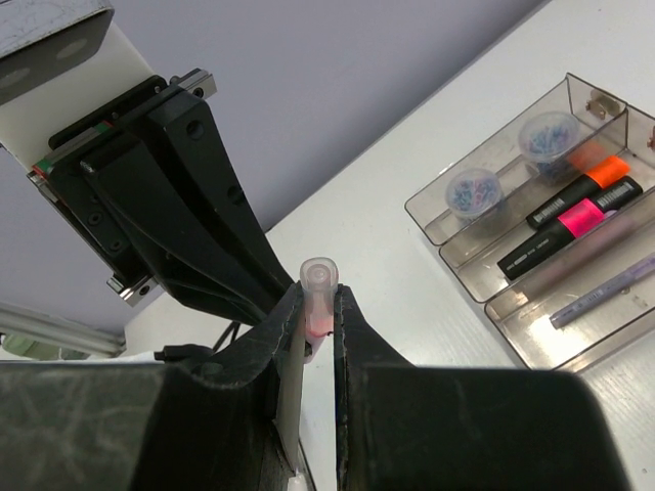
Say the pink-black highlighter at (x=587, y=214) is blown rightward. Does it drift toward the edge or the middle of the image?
the edge
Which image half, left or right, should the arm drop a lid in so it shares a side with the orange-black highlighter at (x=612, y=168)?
right
